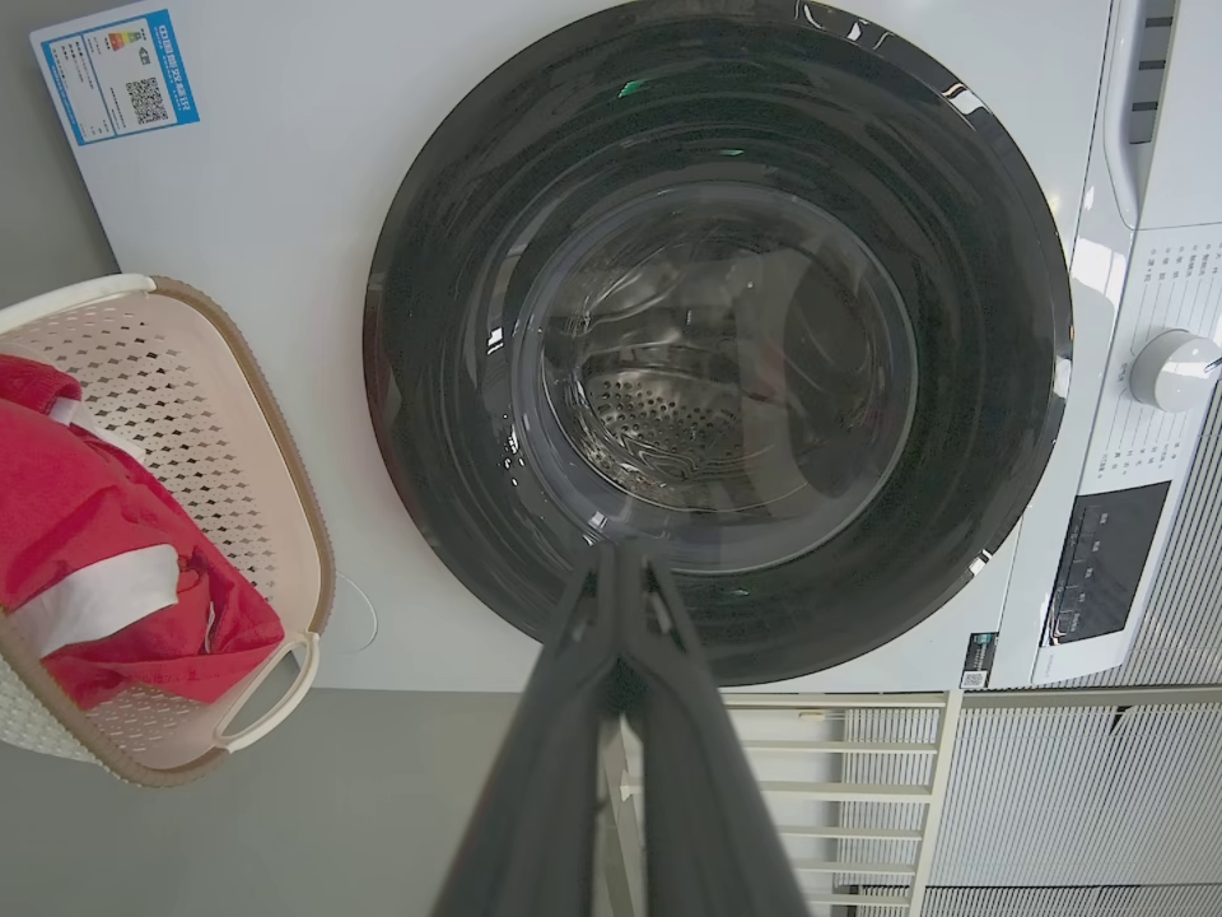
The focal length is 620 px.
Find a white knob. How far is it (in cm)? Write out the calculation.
Location: (1175, 369)
Edges: (1160, 409), (1188, 333)
Span in the image = √((1188 − 1160)² + (409 − 333)²) = 81 px
Real span ≈ 5.0 cm
Depth = focal length × real span ÷ span in the image = 620 × 5.0 ÷ 81 = 38.3 cm
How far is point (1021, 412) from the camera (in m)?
0.379
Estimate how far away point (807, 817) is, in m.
1.457
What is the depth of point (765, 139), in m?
0.351
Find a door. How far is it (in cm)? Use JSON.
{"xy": [458, 317], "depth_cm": 40.7}
